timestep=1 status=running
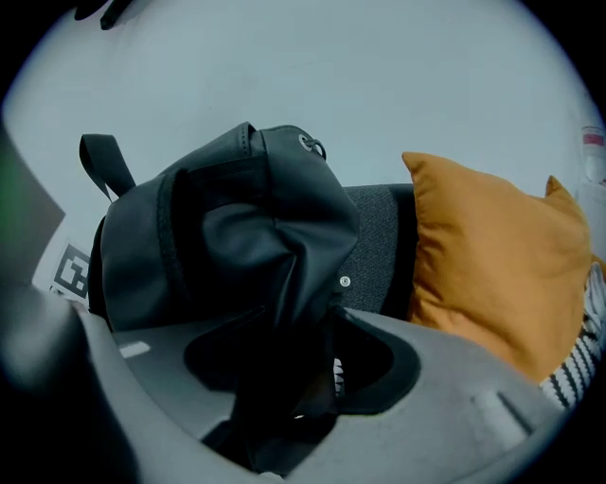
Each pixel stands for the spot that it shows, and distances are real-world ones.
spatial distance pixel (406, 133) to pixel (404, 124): 26 mm.
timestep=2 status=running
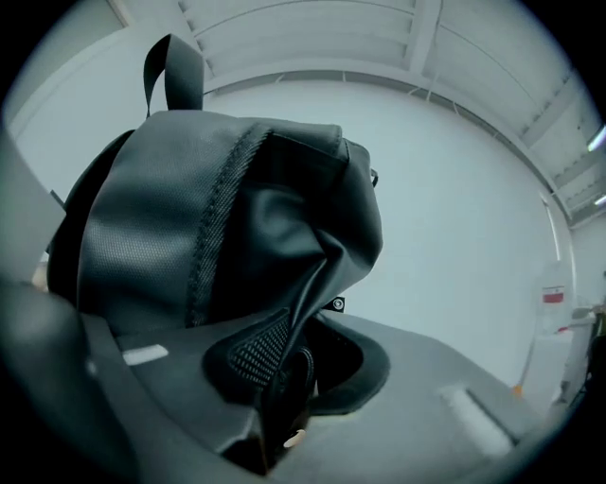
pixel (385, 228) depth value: 466 mm.
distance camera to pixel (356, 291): 410 mm.
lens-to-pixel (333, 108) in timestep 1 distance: 249 mm.
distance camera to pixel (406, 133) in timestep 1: 245 mm.
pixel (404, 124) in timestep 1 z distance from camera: 240 mm.
